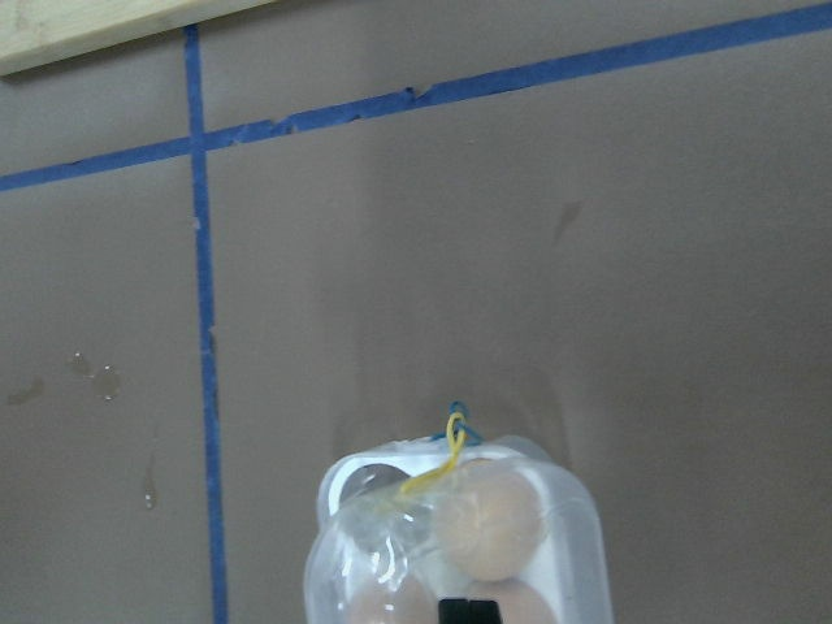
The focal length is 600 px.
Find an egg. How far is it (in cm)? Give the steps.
Location: (489, 516)
Endpoints: (455, 566), (523, 477)
Span in the image = sqrt((523 - 455)^2 + (566 - 477)^2) = 112 px
Physical span ≈ 4.2 cm
Depth = focal length * physical span / span in the image = 600 * 4.2 / 112 = 22.5 cm
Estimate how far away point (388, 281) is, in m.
0.293
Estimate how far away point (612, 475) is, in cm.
25.6
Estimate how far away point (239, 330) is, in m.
0.323
